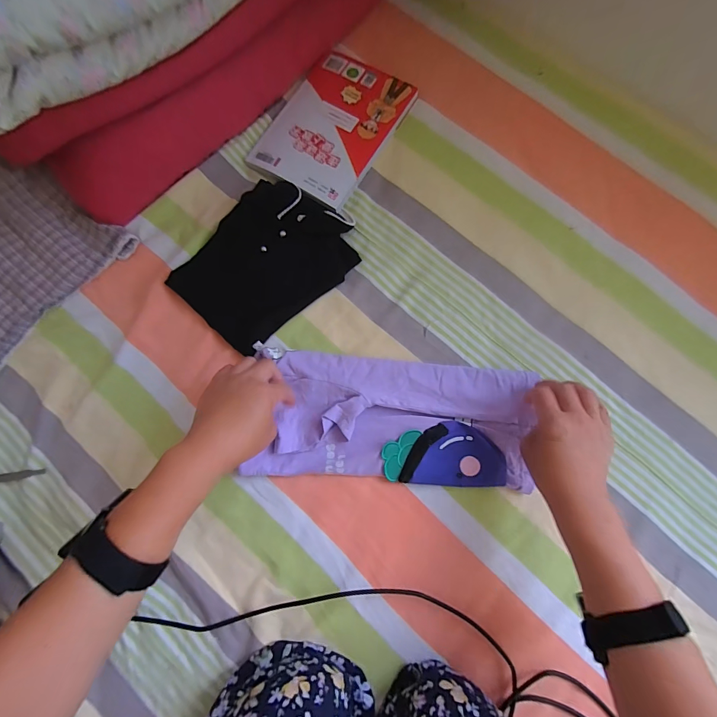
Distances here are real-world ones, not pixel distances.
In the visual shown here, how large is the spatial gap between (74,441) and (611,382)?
72.5 cm

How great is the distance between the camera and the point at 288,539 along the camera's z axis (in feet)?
1.467

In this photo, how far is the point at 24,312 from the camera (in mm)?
490

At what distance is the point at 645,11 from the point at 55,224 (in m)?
0.947

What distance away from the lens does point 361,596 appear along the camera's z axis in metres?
0.430

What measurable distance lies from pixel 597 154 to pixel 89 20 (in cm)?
63.3

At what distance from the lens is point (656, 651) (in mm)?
268

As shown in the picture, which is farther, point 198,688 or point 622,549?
point 198,688

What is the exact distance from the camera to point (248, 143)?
546 mm

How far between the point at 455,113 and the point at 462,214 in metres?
0.178

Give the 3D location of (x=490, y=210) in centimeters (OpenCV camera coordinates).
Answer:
(19.3, -21.7, 51.4)

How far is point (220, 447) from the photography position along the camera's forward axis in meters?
0.328

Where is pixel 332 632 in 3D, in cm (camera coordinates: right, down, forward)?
(-3.1, 33.1, 42.4)

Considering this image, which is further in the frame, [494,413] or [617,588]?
[494,413]

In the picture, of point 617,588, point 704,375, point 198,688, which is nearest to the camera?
point 617,588

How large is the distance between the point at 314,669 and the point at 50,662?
253 millimetres

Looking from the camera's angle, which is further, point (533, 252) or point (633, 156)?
point (633, 156)

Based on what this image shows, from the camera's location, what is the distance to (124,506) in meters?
0.288

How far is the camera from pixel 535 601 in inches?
16.84

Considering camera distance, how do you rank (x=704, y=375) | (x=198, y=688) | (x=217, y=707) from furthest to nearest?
(x=704, y=375), (x=198, y=688), (x=217, y=707)

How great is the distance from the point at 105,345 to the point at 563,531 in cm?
60.0

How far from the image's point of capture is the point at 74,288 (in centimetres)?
50.8

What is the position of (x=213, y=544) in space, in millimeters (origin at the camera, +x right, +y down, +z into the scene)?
(-184, 235, 445)
